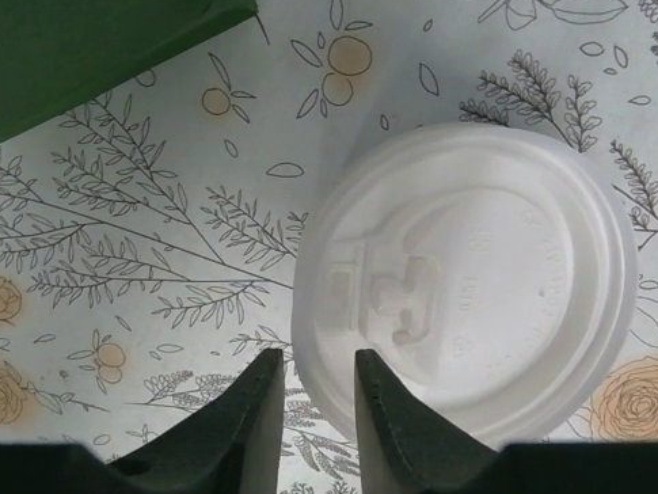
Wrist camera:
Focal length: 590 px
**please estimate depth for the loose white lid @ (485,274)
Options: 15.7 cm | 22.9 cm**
15.7 cm

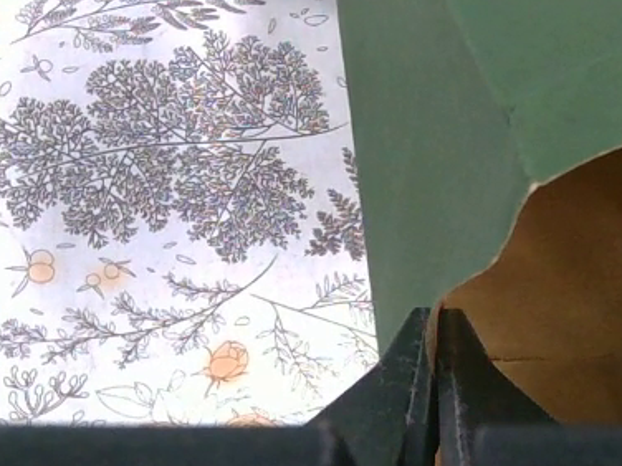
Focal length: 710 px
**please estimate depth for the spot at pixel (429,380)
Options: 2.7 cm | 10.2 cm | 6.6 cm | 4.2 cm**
10.2 cm

